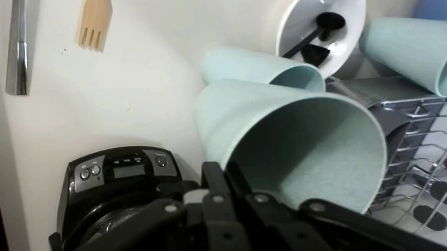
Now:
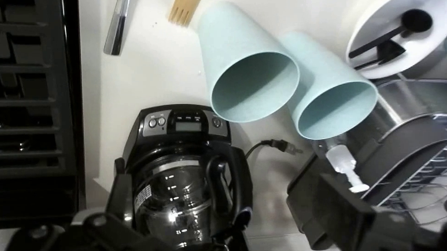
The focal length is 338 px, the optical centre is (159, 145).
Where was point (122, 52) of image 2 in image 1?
[30, 91]
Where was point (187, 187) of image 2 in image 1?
hidden
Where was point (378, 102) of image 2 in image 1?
hidden
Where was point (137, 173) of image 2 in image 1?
[78, 245]
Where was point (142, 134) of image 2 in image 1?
[73, 190]
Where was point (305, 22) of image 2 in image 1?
[227, 35]
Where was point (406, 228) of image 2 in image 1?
on the gripper
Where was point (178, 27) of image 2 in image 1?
[92, 52]
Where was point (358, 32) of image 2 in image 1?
[281, 36]
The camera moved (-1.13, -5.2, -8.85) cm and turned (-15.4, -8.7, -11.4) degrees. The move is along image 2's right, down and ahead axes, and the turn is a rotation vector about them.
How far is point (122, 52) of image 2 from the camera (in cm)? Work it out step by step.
Same point in image 1: (30, 91)
Lens distortion: small
Corrected for the turn = (30, 91) rotated by (15.4, 8.7, 11.4) degrees = (100, -25)
Parallax in y = -25 - 52 = -77 px
Pixels from centre = -25 - 145 = -170 px
Depth = (focal length × move down - pixels from centre × move ahead) / parallax = (338 × (-5.2) - (-170) × (-8.85)) / (-77) = (-1757.6 - 1504.5) / (-77) = -3262.1 / (-77) = 42.4 cm
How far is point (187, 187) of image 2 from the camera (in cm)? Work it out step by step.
Same point in image 1: hidden, so can't triangulate
Depth by eye ≈ 47.2 cm
